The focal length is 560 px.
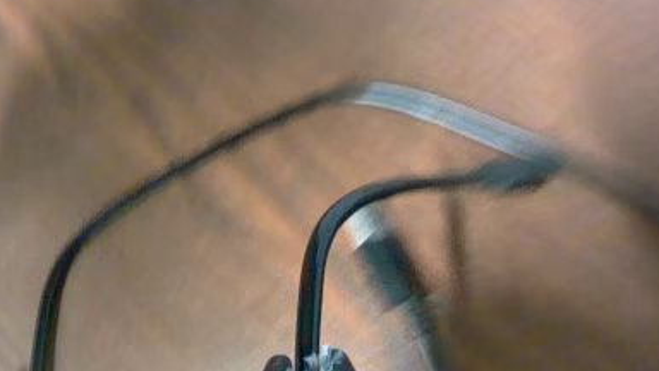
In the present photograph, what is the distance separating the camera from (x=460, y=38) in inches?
8.04

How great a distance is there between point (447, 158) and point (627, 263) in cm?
6.1

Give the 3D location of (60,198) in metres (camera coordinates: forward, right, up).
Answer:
(0.199, -0.099, -0.005)

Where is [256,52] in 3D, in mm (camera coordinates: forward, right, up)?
(213, -28, 50)

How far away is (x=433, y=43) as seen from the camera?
205mm

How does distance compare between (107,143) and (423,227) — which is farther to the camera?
(107,143)

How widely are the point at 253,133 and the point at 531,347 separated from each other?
0.374ft

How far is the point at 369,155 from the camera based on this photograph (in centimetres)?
19.0

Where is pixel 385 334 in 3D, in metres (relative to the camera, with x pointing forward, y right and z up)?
(0.167, 0.017, -0.045)

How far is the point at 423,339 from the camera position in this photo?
0.165m

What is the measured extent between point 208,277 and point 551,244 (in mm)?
108

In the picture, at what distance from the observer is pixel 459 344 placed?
16.3cm

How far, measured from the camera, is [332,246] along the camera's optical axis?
0.588ft

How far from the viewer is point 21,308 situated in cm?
18.4

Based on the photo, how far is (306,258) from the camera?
178 millimetres

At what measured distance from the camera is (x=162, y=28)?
0.223 metres

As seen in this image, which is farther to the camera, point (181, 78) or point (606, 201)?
point (181, 78)

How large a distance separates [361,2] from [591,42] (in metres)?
0.082

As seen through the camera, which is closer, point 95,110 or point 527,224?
point 527,224

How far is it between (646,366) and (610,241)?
0.036 meters

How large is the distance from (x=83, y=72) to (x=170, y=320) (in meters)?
0.110
